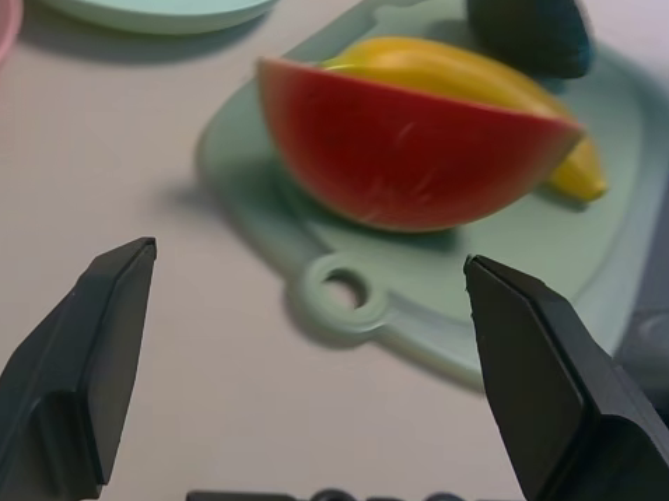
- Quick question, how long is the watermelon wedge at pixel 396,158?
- 0.112 meters.
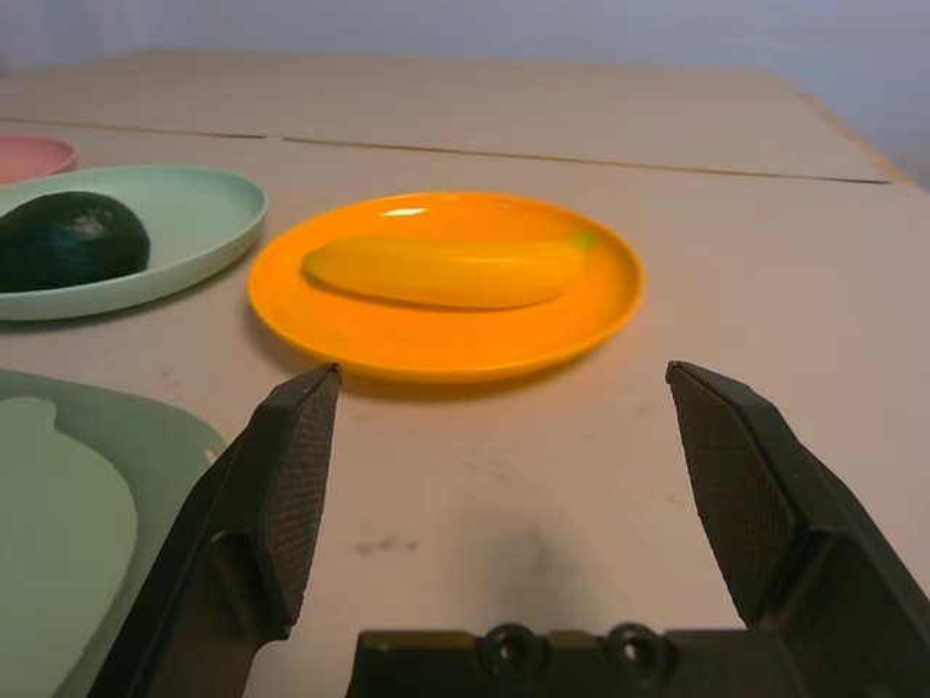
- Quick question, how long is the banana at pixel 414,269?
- 0.137 meters.
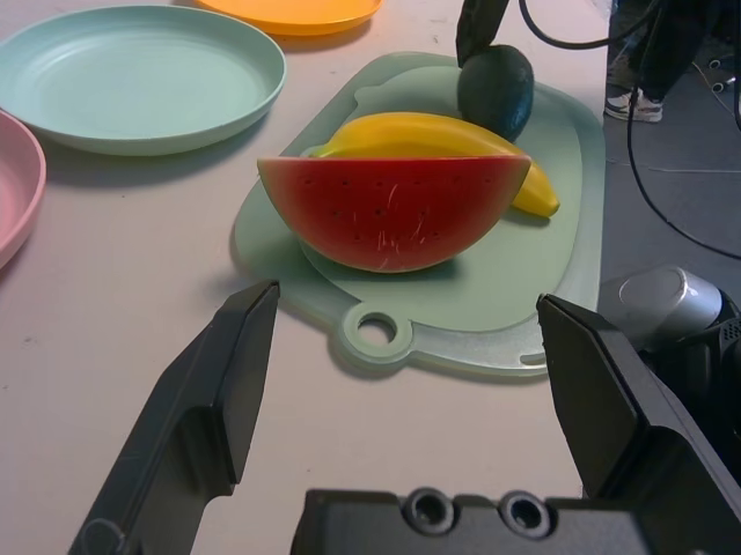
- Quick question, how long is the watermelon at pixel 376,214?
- 0.113 meters.
